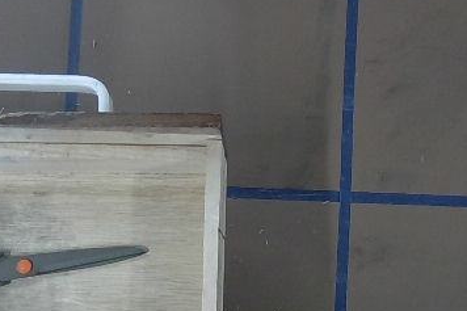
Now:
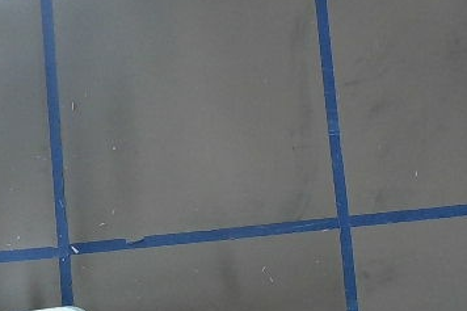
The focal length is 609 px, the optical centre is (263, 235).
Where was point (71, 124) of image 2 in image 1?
[90, 61]
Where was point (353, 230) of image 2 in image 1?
[353, 206]
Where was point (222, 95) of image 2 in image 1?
[244, 54]
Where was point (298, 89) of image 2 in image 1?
[319, 60]
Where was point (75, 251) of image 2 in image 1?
hidden
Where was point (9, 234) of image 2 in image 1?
hidden
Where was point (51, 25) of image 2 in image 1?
out of view
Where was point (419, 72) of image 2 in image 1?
[439, 60]
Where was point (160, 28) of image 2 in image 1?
out of view
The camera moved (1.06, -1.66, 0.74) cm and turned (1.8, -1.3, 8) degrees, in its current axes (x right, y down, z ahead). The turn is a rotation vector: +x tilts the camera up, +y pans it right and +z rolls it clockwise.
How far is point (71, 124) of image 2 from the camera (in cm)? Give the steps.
In image 1: (90, 61)
Lens distortion: small
With the camera's turn undone = (90, 61) rotated by (-1.8, 1.3, -8) degrees = (85, 107)
Shift in y = 107 - 124 = -17 px
Pixels from centre = 107 - 235 = -128 px
Depth = (focal length · move down - pixels from centre · move ahead) / shift = (609 · (-1.66) - (-128) · 0.74) / (-17) = (-1010.94 - (-94.72)) / (-17) = -916.22 / (-17) = 53.9 cm
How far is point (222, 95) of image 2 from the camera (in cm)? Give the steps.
In image 1: (244, 54)
Lens distortion: small
With the camera's turn undone = (244, 54) rotated by (-1.8, 1.3, -8) degrees = (234, 78)
Shift in y = 78 - 95 = -17 px
Pixels from centre = 78 - 235 = -157 px
Depth = (focal length · move down - pixels from centre · move ahead) / shift = (609 · (-1.66) - (-157) · 0.74) / (-17) = (-1010.94 - (-116.18)) / (-17) = -894.76 / (-17) = 52.6 cm
